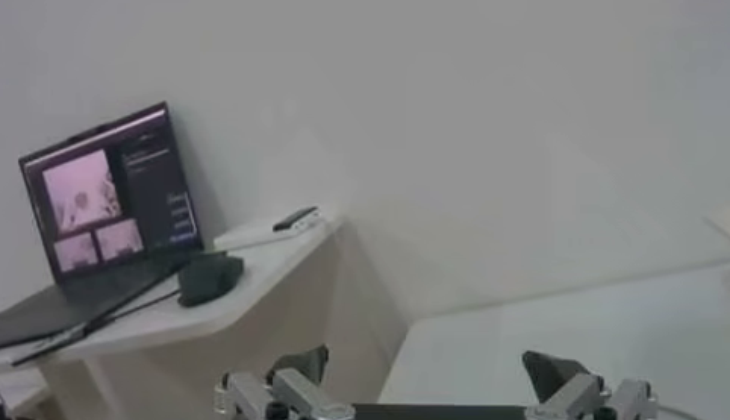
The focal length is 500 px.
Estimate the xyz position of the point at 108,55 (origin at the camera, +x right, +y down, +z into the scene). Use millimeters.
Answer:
(-429, -258, 887)

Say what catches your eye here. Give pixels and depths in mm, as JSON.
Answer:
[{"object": "laptop", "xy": [111, 197], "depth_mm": 925}]

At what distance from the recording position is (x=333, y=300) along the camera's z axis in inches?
33.87

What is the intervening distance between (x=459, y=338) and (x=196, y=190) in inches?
20.40

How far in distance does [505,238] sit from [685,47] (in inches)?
13.41

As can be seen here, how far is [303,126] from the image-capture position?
0.799 meters

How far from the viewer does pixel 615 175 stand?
66.3 centimetres

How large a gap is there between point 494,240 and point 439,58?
276mm

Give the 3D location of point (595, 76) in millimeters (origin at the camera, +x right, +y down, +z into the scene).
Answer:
(306, -176, 643)

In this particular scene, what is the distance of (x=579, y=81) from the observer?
0.651 metres

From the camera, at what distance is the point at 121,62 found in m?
0.881

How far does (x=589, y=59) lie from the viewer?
640 millimetres

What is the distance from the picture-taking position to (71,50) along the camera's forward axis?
35.73 inches

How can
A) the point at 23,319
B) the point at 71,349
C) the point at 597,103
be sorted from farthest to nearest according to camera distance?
the point at 23,319 > the point at 597,103 > the point at 71,349

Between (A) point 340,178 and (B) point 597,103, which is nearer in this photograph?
(B) point 597,103

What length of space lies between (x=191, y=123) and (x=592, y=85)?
2.069 ft

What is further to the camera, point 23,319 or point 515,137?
point 23,319

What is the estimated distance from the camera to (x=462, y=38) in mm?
688
